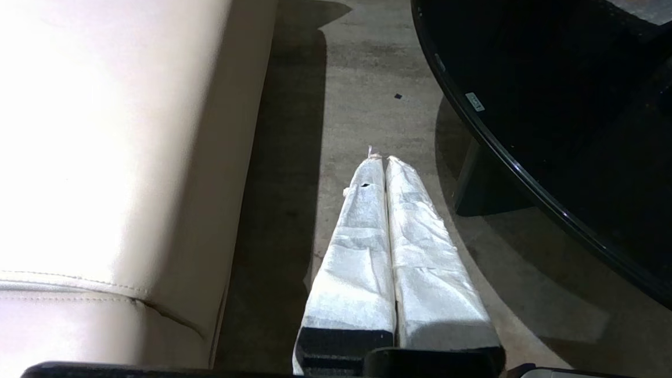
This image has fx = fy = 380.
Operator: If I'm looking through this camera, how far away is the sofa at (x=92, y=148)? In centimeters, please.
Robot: It's about 33.8 cm away.
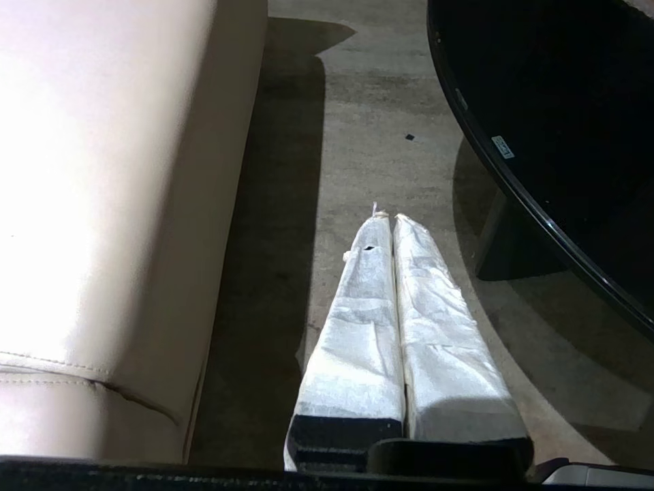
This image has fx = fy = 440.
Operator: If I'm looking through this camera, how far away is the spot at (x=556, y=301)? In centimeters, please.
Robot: It's about 77.1 cm away.
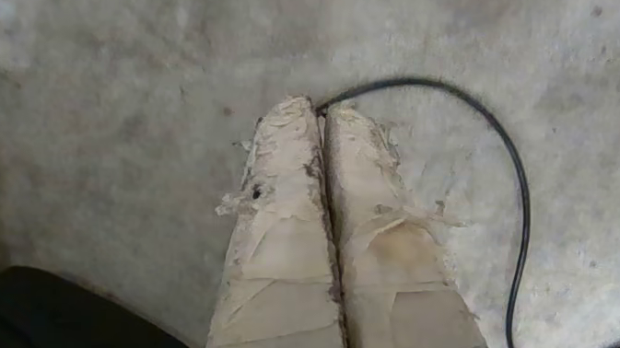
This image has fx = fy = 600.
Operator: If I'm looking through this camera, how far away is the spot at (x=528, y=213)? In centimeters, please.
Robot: It's about 50.9 cm away.
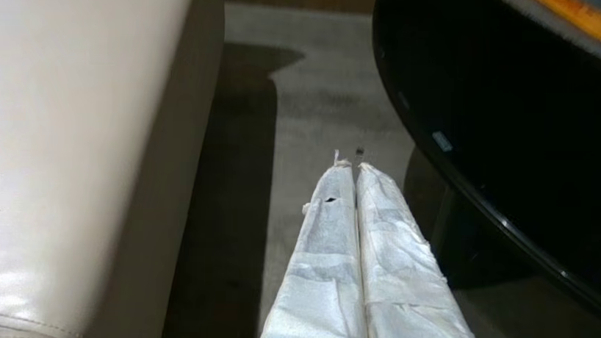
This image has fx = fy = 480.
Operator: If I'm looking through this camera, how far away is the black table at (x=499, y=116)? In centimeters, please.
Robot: It's about 49.8 cm away.
